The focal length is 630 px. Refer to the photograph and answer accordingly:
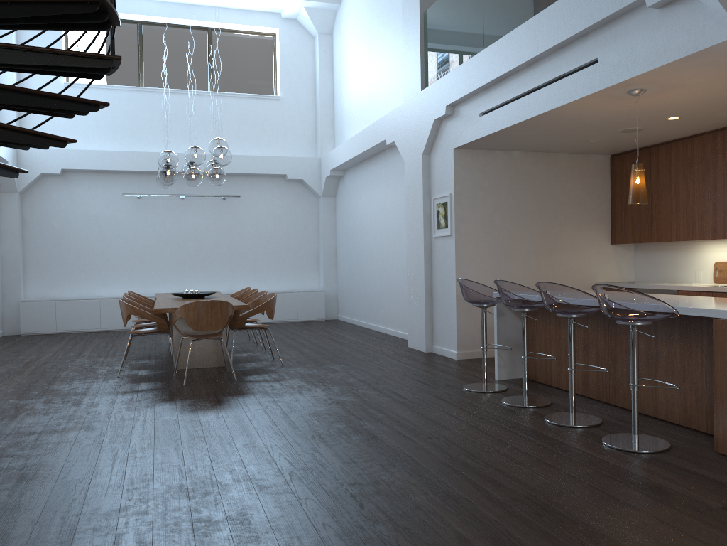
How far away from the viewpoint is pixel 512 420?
4615mm

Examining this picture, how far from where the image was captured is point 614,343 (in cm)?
498

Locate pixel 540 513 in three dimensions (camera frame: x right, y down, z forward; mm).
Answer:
(821, 1114, 2919)

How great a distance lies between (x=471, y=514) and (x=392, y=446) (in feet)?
3.73

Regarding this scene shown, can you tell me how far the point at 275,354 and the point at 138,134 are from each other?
20.7ft

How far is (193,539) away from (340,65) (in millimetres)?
11144

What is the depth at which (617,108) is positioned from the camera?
18.4 feet

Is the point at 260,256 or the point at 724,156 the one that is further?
the point at 260,256

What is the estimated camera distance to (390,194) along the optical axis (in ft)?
33.0

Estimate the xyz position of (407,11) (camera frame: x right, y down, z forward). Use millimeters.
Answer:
(585, -3495, 8434)

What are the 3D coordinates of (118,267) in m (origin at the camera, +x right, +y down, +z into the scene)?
(-4.70, -0.10, 12.09)

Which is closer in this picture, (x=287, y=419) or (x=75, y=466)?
(x=75, y=466)

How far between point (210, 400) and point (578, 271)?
4.91 m

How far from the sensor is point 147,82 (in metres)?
12.5

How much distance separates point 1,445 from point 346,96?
9447 millimetres

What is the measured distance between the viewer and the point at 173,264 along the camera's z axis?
12.4m

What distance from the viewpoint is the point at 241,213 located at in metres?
12.8

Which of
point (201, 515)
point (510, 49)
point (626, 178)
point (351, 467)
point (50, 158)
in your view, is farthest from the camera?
point (50, 158)

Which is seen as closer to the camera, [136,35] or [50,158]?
[50,158]

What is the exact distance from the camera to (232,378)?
21.4 ft

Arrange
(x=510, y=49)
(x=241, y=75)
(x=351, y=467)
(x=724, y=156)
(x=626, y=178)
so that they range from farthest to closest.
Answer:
1. (x=241, y=75)
2. (x=626, y=178)
3. (x=724, y=156)
4. (x=510, y=49)
5. (x=351, y=467)

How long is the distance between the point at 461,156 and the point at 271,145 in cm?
642

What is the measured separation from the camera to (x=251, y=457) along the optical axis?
3.85 m
